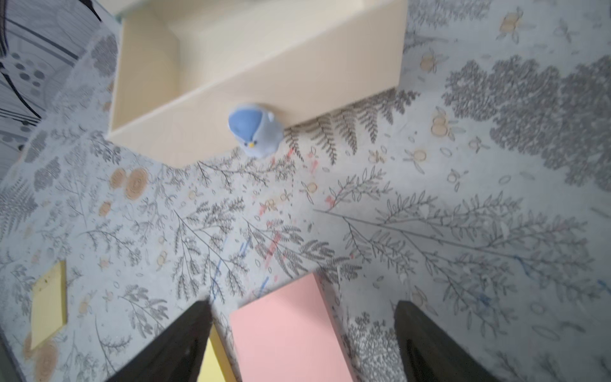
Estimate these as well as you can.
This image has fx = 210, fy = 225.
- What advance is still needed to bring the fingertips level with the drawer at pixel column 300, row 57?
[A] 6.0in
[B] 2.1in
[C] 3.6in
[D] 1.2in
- [B] 2.1in
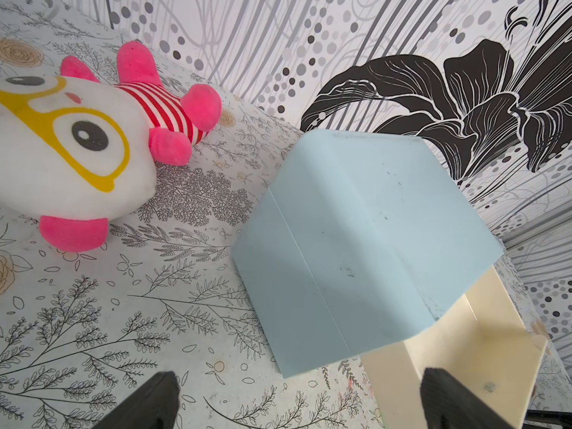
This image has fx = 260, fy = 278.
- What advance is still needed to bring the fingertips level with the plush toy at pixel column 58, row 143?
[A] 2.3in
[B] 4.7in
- [B] 4.7in
